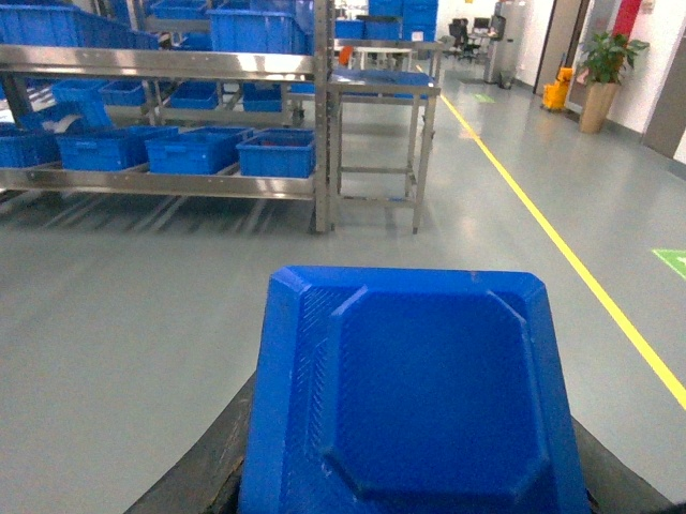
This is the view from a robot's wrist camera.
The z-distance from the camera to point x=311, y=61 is 1.82 m.
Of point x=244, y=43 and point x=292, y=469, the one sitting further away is point x=244, y=43.
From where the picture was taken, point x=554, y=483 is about 0.06 m away.
